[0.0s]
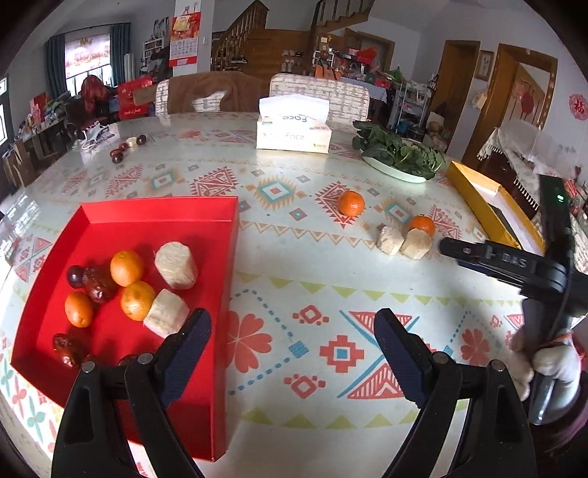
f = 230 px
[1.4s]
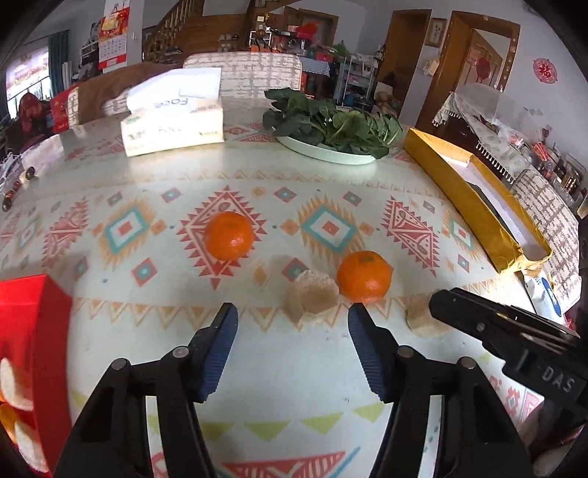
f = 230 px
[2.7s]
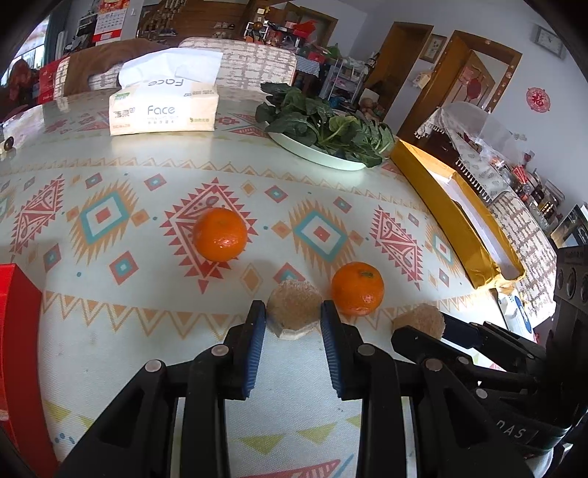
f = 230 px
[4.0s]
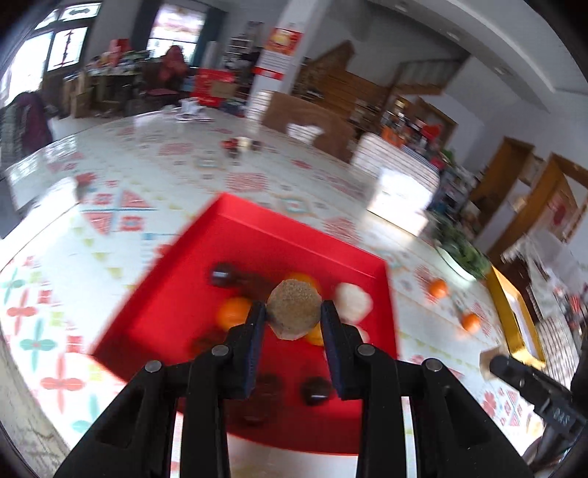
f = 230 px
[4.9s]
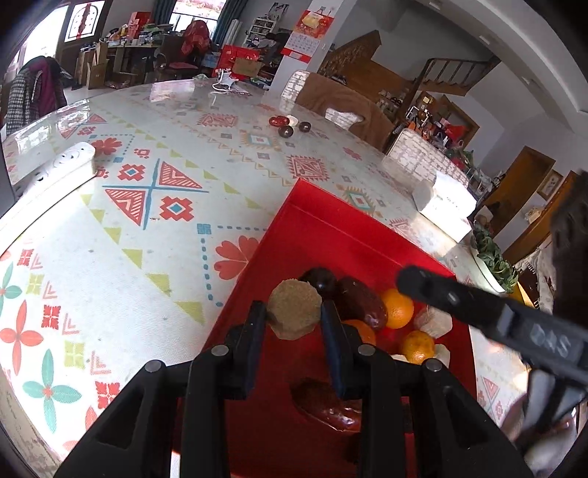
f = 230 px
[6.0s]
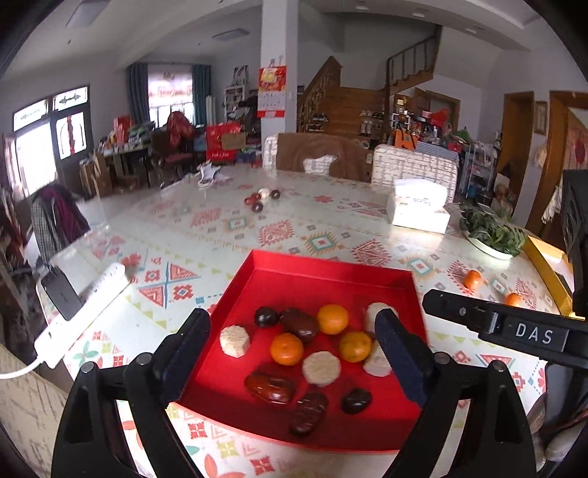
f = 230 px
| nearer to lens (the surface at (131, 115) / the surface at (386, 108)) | The surface at (386, 108) |
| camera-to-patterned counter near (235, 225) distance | 46.1cm |
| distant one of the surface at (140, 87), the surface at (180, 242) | The surface at (140, 87) |
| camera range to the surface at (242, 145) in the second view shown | 27.1cm |
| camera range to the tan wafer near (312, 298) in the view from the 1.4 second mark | 12.5cm |
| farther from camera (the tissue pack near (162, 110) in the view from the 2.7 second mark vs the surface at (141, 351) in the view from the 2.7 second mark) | The tissue pack near (162, 110) in the view from the 2.7 second mark |
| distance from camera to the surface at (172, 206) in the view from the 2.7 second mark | 15.8cm |
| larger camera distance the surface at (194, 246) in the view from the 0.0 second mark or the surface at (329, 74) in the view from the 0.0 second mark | The surface at (329, 74) in the view from the 0.0 second mark |
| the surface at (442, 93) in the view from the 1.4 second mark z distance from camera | 167.0cm |
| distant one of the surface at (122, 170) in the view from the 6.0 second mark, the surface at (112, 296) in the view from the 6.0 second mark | The surface at (122, 170) in the view from the 6.0 second mark |
